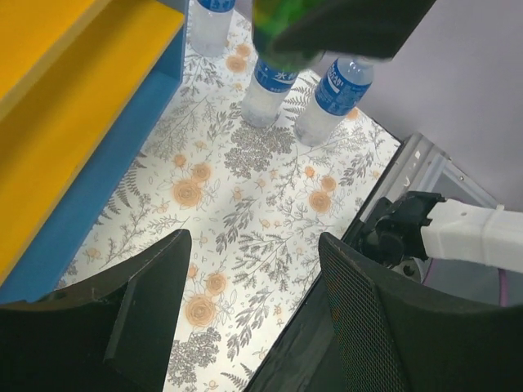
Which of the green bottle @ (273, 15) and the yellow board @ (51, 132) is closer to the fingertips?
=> The green bottle
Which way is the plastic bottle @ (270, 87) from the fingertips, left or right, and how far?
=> Right by 0.021 meters
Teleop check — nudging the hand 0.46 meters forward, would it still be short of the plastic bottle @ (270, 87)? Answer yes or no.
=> No
